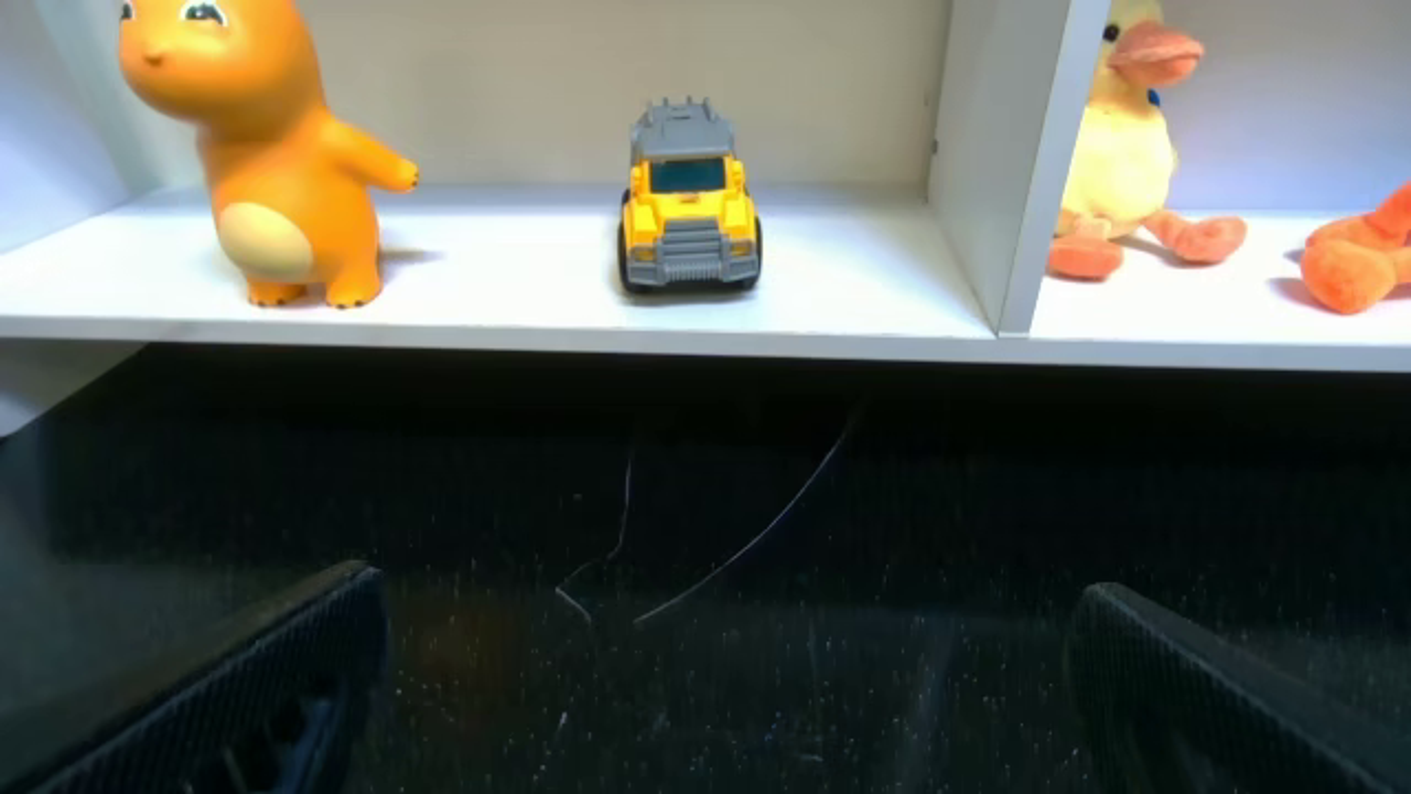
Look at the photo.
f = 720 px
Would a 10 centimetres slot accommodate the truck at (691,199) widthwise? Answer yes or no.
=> yes
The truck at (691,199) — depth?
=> 30.1 centimetres
